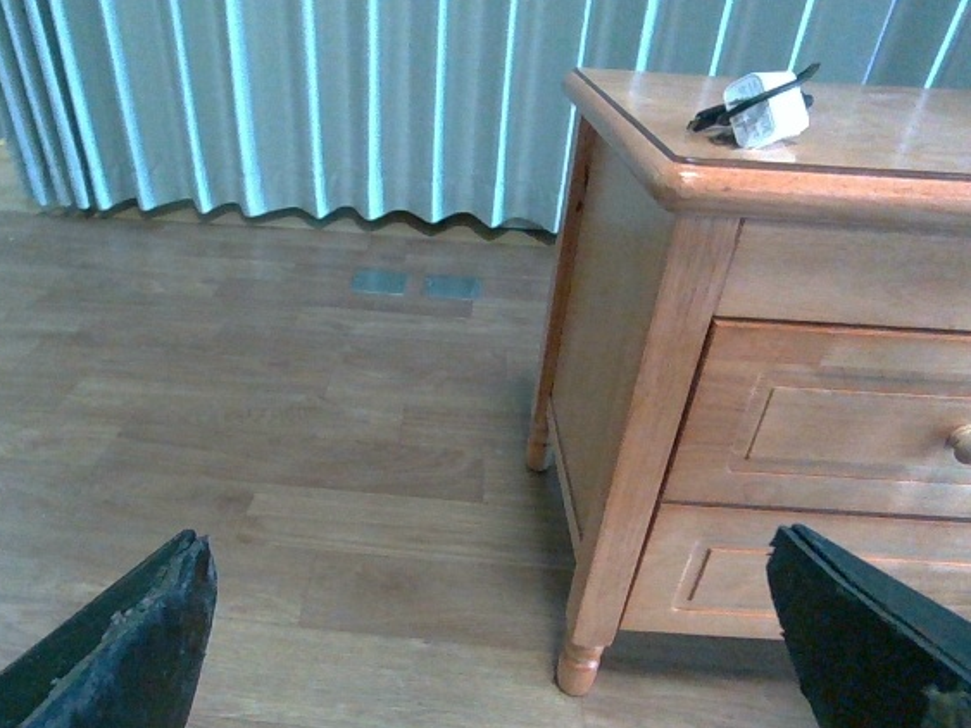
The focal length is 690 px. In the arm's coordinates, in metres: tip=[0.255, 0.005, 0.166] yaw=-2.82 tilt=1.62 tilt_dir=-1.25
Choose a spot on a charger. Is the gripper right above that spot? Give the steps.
Charger: at (770, 109)
Spot straight below the gripper: below the image
Error right in the image ≈ 0.185 m
Error up in the image ≈ 0.337 m
Image right, in the arm's axes = (cos(yaw), sin(yaw)) = (cos(-2.82), sin(-2.82)) = (-0.949, -0.316)
Image up, in the arm's axes = (-sin(yaw), cos(yaw)) = (0.316, -0.949)
Move = error right × image right + error up × image up = 0.185 × (-0.949, -0.316) + 0.337 × (0.316, -0.949) = (-0.069, -0.378) m
Target = tip + move = (0.255, 0.005) + (-0.069, -0.378) = (0.186, -0.373) m
Distance to move = √((-0.069)² + (-0.378)²) = 0.384 m
Lined up (within 0.02 m)? 0.384 ≥ 0.02, so no
